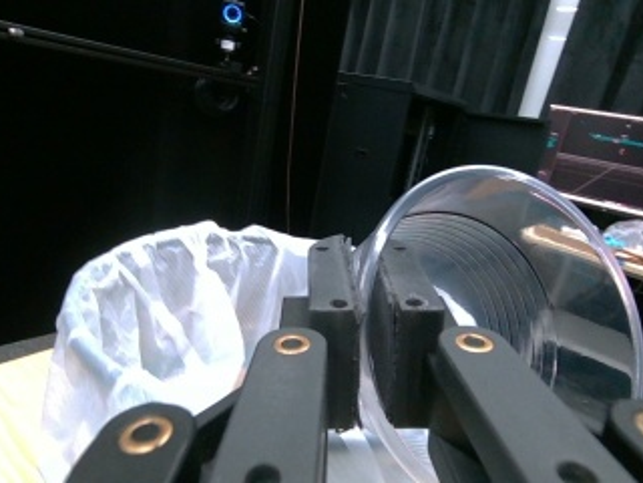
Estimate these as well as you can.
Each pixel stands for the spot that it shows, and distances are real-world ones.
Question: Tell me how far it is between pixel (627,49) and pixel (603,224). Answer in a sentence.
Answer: The actual distance between pixel (627,49) and pixel (603,224) is close to 71.6 cm.

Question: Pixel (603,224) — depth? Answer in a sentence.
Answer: In this image, the depth of pixel (603,224) is roughly 160.2 cm.

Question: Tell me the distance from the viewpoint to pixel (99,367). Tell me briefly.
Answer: The depth of pixel (99,367) is 16.8 cm.

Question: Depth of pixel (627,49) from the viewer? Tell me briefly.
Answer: The distance from the camera to pixel (627,49) is 170.0 cm.

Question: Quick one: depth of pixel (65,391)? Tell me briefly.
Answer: The distance from the camera to pixel (65,391) is 19.6 cm.

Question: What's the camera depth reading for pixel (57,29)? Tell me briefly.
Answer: Measured from the camera, pixel (57,29) is 105.4 cm away.

